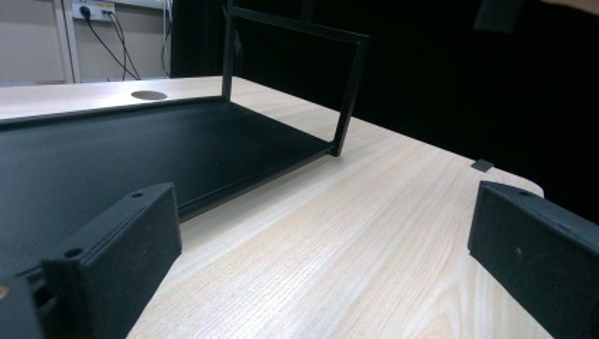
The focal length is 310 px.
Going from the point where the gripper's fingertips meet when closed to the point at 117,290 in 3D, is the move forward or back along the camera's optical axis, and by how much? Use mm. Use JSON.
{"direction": "back", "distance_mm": 53}

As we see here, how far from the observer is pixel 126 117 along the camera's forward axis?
0.32 metres

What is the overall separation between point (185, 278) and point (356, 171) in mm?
211

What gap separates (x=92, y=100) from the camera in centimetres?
37.4

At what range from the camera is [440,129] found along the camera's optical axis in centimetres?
78.6

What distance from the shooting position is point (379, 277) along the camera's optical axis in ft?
0.63

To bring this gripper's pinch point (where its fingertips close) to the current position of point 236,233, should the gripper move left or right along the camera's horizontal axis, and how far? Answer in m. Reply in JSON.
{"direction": "left", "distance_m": 0.052}

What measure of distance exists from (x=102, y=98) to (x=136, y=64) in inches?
57.26

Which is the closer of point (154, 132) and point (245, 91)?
point (154, 132)

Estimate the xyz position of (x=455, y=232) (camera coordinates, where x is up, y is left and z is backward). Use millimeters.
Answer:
(-52, -130, -254)

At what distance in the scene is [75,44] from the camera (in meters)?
1.37

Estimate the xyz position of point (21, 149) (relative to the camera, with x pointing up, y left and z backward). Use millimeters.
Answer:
(16, 216, -237)

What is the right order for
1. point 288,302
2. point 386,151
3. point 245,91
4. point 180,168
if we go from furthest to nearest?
1. point 245,91
2. point 386,151
3. point 180,168
4. point 288,302

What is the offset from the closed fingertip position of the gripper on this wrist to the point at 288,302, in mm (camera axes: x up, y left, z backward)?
(-65, 15, -53)

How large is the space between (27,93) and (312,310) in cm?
41.5

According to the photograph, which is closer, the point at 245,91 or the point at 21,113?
the point at 21,113

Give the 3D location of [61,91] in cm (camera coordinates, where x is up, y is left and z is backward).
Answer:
(10.0, 30.3, -38.7)

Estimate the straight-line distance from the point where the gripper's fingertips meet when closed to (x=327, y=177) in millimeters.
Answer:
194

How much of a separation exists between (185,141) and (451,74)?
27.21 inches

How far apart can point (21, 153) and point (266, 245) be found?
0.663 ft

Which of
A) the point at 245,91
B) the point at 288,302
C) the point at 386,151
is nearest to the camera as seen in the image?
the point at 288,302

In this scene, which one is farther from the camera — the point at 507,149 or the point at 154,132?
the point at 507,149

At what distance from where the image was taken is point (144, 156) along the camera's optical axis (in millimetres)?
262

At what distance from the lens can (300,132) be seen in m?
0.38

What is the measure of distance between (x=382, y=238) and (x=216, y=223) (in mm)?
121

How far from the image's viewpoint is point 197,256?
0.606 feet

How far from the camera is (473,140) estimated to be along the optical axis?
2.447 ft
